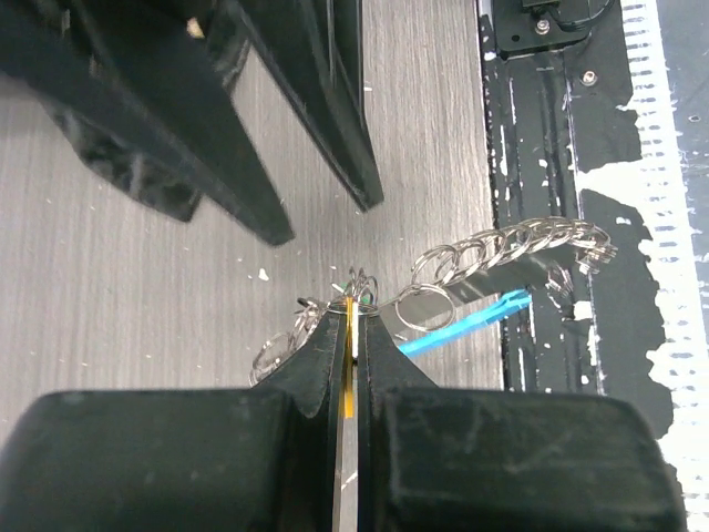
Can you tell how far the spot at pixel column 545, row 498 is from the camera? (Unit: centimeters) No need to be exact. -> ~3 centimeters
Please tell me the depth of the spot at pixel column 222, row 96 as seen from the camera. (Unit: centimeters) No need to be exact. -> ~14 centimeters
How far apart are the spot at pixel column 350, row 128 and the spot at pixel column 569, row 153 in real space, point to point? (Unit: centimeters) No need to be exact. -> ~27 centimeters
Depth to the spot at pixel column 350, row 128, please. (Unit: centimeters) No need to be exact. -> ~11 centimeters
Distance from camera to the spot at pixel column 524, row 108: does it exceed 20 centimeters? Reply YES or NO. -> YES
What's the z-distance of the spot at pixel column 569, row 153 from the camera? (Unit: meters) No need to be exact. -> ~0.33 meters
